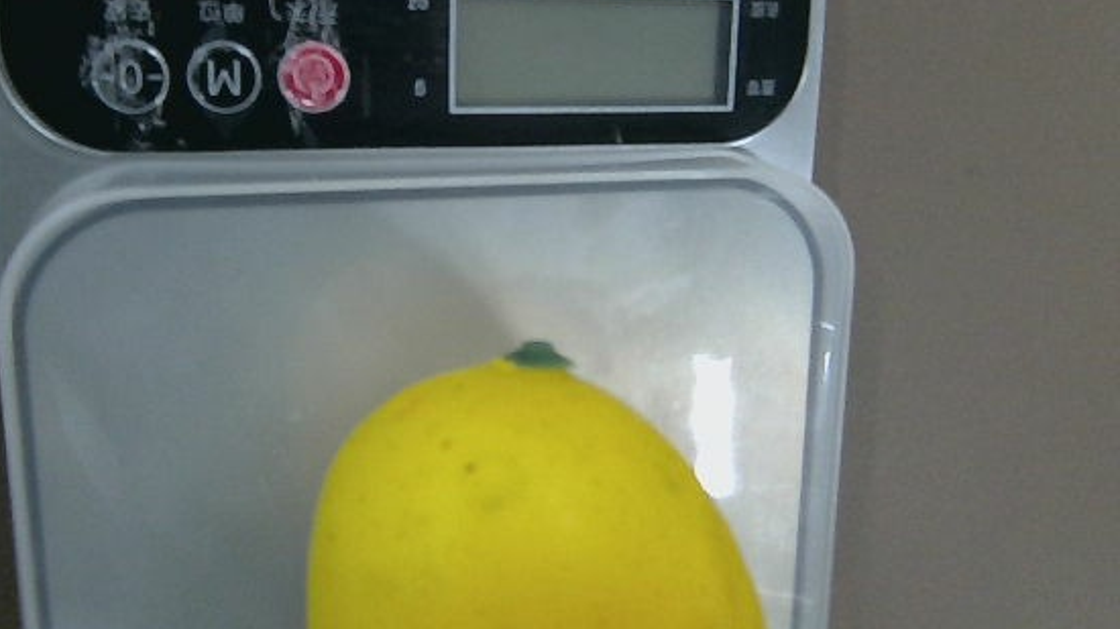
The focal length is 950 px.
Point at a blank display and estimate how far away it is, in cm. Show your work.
Location: (591, 53)
Opposite edges: (451, 49), (734, 49)
Span in pixels = 734 - 451 = 283 px
Real span ~ 5.6 cm
Distance = focal length * real span / span in pixels = 950 * 5.6 / 283 = 18.8 cm
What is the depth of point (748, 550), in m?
0.185
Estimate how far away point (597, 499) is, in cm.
13.7
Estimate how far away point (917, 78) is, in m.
0.210
